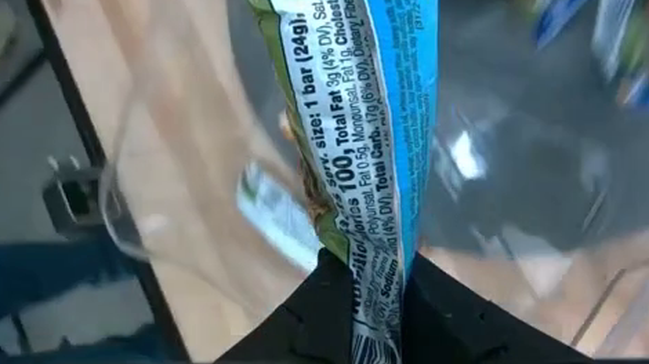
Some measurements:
Is point x=535, y=9 or is point x=377, y=333 the farther one from the camera?
point x=535, y=9
How much more distant than the wrapper at x=362, y=310 is point x=611, y=258? Say it as you would aloud.
sixteen centimetres
Is it more than 20 centimetres from the camera to the granola bar at x=344, y=129?
no
Please give distance of the granola bar at x=344, y=129 from the wrapper at x=362, y=310. Say it as you would aloud.
three centimetres
